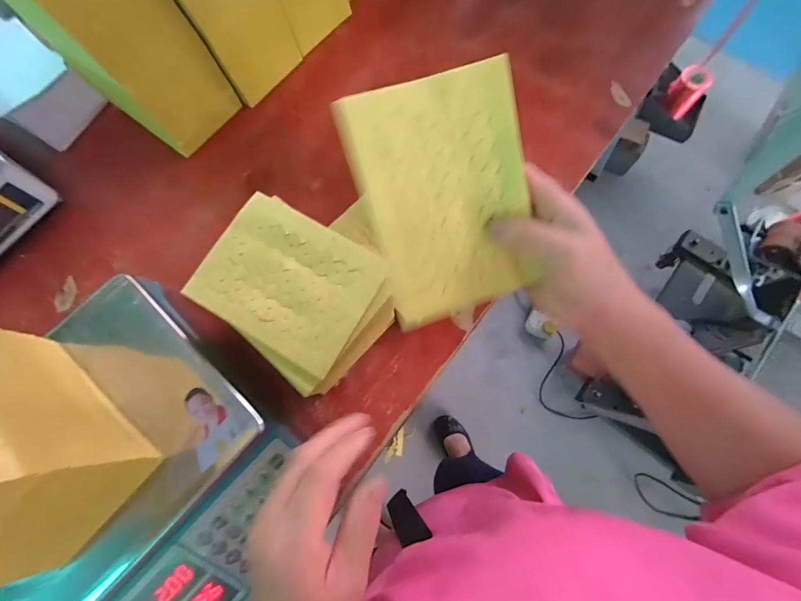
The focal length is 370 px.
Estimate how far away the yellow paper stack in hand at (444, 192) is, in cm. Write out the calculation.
Opposite edges: (419, 78), (479, 304)
Actual size ≈ 16.8 cm
Size in pixels = √((479 - 419)² + (304 - 78)²) = 234 px
Distance = focal length · actual size / size in pixels = 370 · 16.8 / 234 = 26.6 cm
